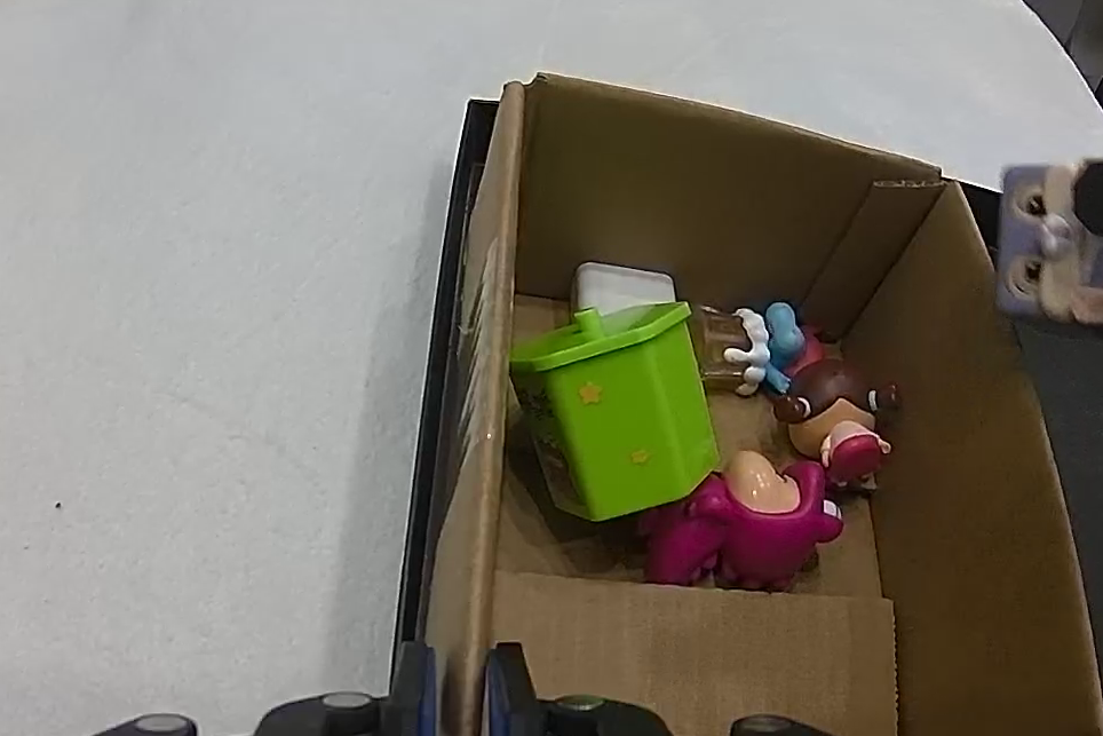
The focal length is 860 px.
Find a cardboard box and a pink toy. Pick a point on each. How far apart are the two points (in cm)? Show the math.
Cardboard box: pixel (939, 643), depth: about 22.3 cm
Pink toy: pixel (748, 524), depth: about 23.8 cm
Gap across the image: about 7.0 cm
Depth gap = 23.8 - 22.3 = 1.5 cm
Distance = sqrt(gap across the image^2 + depth gap^2) = sqrt(7.0^2 + 1.5^2) = 7.2 cm
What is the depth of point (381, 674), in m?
0.246
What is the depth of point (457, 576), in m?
0.163
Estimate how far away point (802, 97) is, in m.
0.422
